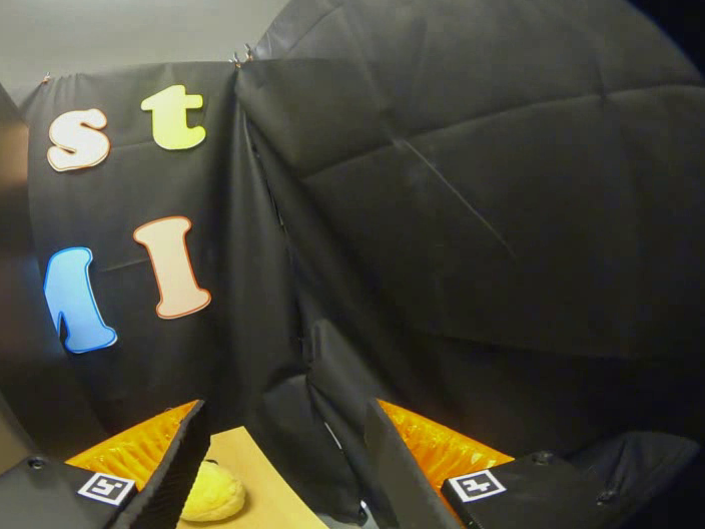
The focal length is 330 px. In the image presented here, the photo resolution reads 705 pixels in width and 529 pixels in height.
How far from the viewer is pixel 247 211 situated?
2.499 feet

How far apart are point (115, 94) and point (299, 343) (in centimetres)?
91.1

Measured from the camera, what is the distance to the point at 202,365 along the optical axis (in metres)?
0.69

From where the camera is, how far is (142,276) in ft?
1.99

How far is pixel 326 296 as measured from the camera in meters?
0.70

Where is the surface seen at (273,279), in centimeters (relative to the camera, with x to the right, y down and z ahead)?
(-19.2, 4.1, 76.2)

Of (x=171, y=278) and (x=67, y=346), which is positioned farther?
(x=171, y=278)

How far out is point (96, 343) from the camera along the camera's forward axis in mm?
500

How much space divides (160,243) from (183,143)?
31.4cm

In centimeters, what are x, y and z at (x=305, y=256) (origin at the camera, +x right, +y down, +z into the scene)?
(-10.5, -1.9, 71.9)

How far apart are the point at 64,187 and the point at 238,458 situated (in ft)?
2.51

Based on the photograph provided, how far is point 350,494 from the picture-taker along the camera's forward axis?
2.251ft

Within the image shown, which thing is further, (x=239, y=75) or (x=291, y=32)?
(x=239, y=75)

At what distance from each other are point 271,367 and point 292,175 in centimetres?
53.1

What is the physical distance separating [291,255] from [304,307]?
0.483 ft

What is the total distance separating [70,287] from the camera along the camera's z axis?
467 mm

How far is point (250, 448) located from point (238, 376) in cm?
27.2

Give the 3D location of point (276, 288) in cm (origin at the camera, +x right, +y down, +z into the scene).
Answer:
(-18.4, 6.6, 76.2)

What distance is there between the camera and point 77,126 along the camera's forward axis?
0.48m

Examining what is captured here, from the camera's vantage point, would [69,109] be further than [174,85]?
No

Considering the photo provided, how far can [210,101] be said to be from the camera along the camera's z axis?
74.0 cm
